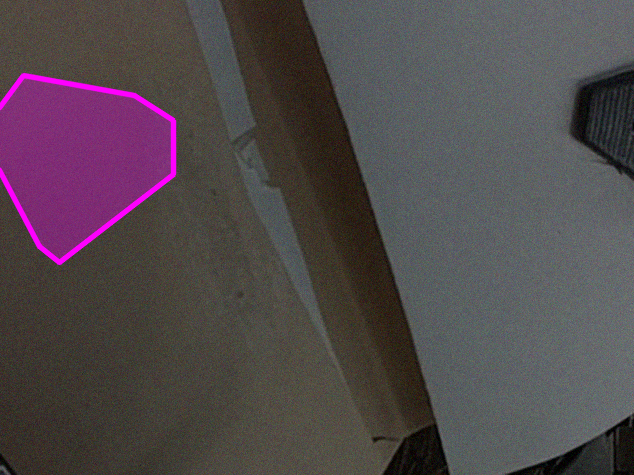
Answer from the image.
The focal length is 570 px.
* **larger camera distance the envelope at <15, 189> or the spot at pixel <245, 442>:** the spot at pixel <245, 442>
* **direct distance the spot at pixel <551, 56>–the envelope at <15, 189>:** 12cm
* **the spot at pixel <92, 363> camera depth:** 11cm
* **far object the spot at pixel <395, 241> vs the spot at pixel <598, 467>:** the spot at pixel <598, 467>
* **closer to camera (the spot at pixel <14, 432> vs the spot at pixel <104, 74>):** the spot at pixel <14, 432>
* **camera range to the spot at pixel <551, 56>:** 13cm
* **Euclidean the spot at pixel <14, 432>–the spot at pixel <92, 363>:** 2cm
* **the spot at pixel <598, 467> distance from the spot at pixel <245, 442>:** 57cm
